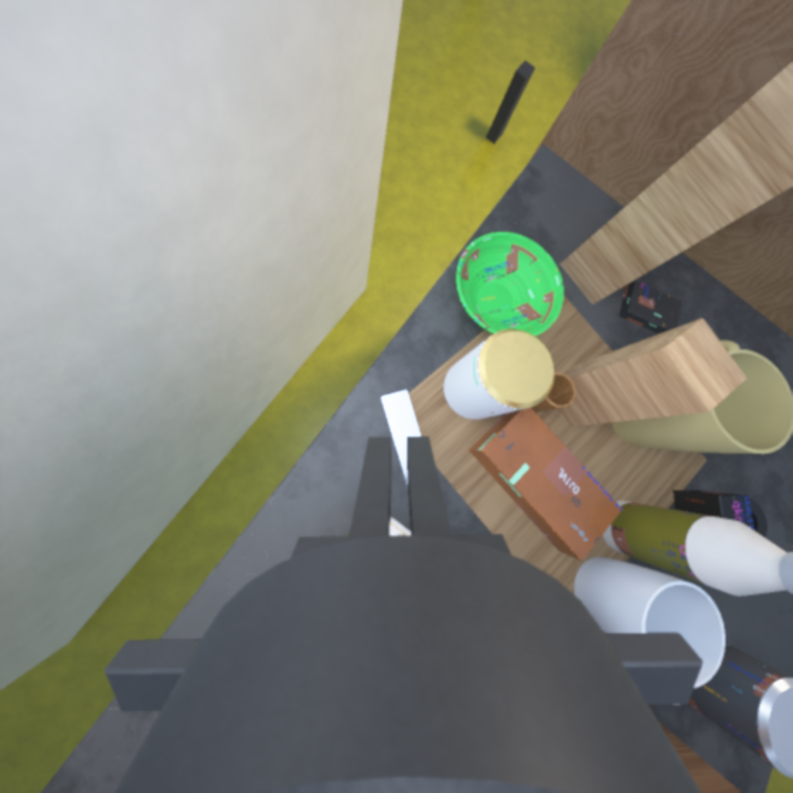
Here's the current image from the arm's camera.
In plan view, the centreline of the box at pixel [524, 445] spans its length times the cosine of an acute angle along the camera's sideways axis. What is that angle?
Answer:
about 48°
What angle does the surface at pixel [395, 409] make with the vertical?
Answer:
about 89°
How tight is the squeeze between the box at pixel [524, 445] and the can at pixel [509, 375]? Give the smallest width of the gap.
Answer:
about 1 centimeter
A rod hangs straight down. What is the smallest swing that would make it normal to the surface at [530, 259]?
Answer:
about 51°
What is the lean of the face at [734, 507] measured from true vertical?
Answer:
about 90°
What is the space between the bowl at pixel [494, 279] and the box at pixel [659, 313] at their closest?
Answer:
about 12 centimeters
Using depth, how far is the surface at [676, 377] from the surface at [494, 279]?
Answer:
about 23 centimeters
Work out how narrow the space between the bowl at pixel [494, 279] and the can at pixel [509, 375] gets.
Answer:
about 2 centimeters
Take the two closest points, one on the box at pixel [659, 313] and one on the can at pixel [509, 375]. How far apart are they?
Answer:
about 21 centimeters
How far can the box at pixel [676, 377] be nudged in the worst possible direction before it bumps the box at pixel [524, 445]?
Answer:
about 4 centimeters
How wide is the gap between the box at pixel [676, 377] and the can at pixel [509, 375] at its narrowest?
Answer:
about 6 centimeters
